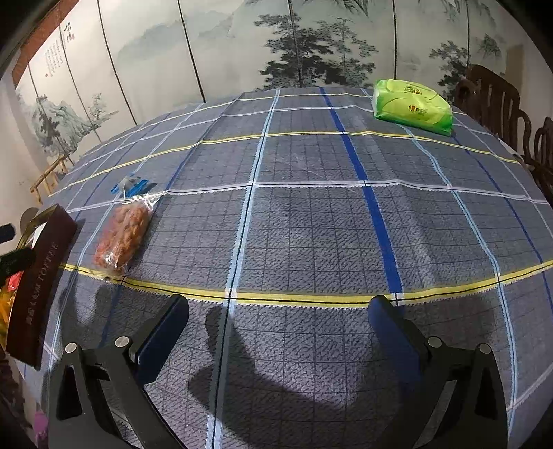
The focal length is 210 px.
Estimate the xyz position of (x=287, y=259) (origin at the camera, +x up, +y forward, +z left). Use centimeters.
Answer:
(-1.7, 14.1, -0.6)

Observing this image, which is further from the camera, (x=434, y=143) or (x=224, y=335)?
(x=434, y=143)

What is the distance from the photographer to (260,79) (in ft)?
2.640

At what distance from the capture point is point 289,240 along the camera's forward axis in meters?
0.150

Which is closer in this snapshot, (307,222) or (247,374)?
(247,374)

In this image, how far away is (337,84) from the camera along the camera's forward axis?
0.799 metres

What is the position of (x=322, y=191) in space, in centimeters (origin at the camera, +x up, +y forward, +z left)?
(3.6, 17.8, -3.9)

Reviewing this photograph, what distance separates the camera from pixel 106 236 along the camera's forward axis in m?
0.153

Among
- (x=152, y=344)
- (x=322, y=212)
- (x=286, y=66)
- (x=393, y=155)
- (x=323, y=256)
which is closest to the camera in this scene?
(x=152, y=344)

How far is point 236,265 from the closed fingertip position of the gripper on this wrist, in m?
0.036

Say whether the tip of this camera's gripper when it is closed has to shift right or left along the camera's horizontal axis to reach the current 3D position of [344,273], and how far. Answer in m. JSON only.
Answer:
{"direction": "right", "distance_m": 0.041}

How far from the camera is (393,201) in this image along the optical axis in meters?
0.160

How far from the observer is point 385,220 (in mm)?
150

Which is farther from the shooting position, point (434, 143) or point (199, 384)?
point (434, 143)

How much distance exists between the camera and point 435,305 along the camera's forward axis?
4.02 inches

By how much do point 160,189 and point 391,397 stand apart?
283mm

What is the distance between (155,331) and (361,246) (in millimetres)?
132

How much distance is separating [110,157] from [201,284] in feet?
1.550

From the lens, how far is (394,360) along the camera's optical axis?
0.070m

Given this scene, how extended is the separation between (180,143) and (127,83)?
1.091 m

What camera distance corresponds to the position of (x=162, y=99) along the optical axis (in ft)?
2.868

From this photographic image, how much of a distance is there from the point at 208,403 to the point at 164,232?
145mm

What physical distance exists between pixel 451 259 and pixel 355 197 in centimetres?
9.6

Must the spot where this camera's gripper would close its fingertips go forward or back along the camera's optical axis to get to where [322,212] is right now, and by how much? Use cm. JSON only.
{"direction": "forward", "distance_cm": 3.4}

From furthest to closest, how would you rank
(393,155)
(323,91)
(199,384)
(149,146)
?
1. (323,91)
2. (149,146)
3. (393,155)
4. (199,384)

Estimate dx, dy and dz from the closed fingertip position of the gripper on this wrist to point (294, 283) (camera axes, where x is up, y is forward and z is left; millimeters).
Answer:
(6, 0, -9)

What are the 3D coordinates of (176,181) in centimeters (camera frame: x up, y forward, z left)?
(6.1, 22.3, 11.8)
